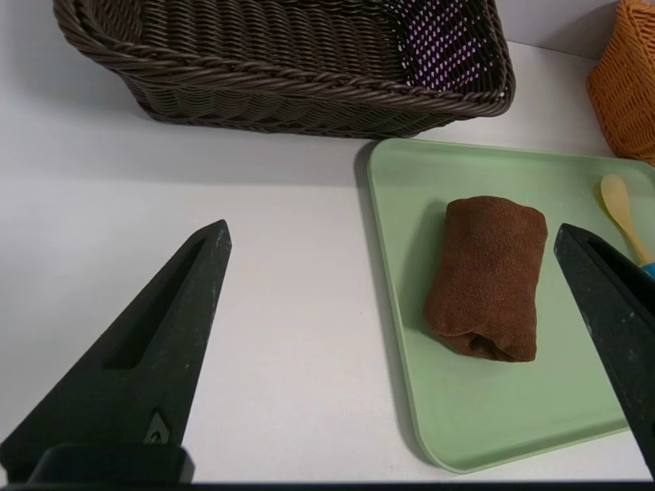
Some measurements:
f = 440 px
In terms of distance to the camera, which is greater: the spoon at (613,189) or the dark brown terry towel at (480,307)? The spoon is further away.
